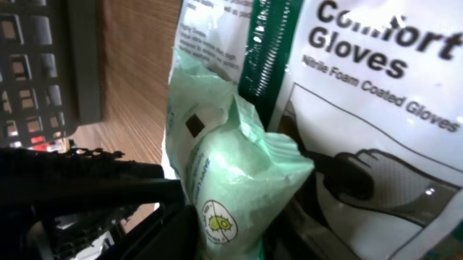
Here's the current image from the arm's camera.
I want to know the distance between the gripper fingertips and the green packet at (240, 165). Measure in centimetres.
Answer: 4.2 cm
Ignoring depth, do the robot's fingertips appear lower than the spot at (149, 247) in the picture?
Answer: no
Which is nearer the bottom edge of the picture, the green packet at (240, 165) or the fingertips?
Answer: the fingertips
